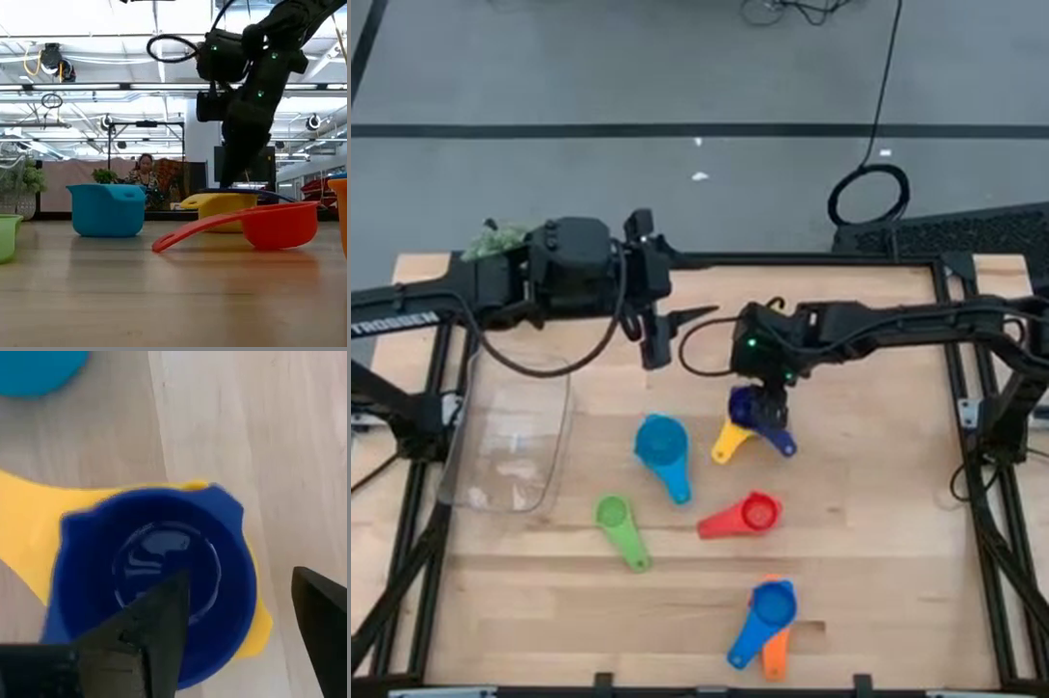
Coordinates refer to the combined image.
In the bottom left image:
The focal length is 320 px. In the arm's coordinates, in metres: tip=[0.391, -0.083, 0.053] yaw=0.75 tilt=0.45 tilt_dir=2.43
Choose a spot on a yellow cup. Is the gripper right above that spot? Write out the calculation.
Yellow cup: pixel (6, 517)
Where the gripper would land: (236, 574)
Offset right in the image ≈ -0.121 m
Offset up in the image ≈ 0.028 m
Image right, in the arm's axes = (cos(yaw), sin(yaw)) = (cos(0.75), sin(0.75)) = (0.732, 0.682)
Image up, in the arm's axes = (-sin(yaw), cos(yaw)) = (-0.682, 0.732)
Move = offset right * image right + offset up * image up = -0.121 * (0.732, 0.682) + 0.028 * (-0.682, 0.732) = (-0.108, -0.062) m
New position = tip + move = (0.391, -0.083) + (-0.108, -0.062) = (0.283, -0.145) m
Distance to move = sqrt((-0.108)^2 + (-0.062)^2) = 0.125 m
Lined up (within 0.02 m)? 0.125 >= 0.02, so no
